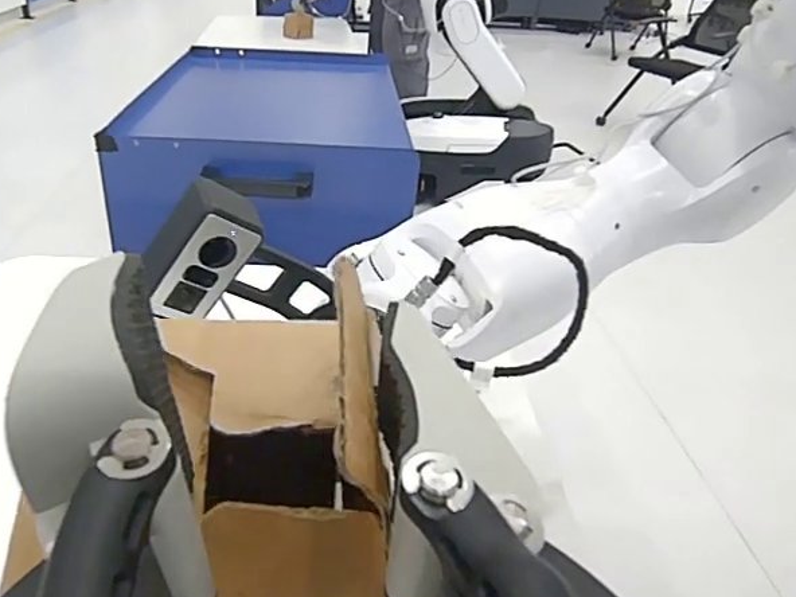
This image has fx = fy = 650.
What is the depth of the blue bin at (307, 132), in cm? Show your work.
Physical span ≈ 40.3 cm
Edges: (96, 150), (418, 163)
Span in the image = sqrt((418 - 96)^2 + (163 - 150)^2) = 322 px
Depth = focal length * physical span / span in the image = 650 * 40.3 / 322 = 81.4 cm
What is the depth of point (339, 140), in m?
0.85
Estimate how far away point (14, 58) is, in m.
4.61
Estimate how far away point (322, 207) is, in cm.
81.9
